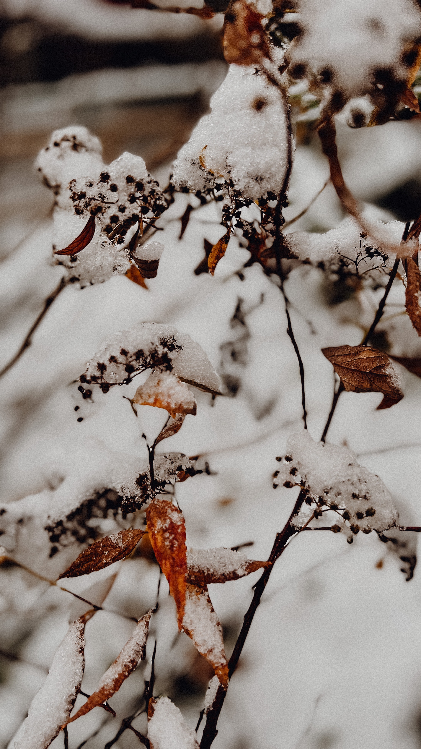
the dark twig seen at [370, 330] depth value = 9.8 in.
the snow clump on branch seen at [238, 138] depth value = 9.2 in.
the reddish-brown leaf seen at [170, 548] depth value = 7.8 in.
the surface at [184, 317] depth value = 10.7 in.
